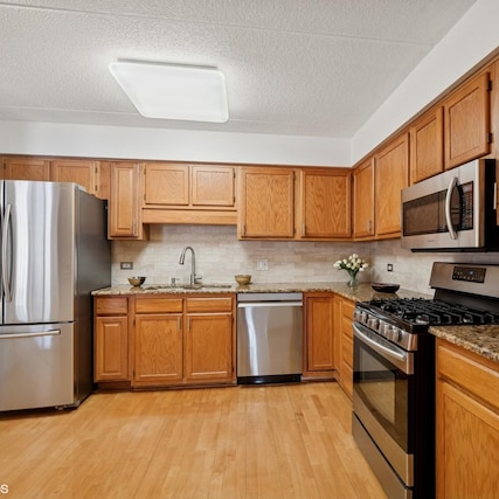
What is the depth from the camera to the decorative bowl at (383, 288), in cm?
285.5
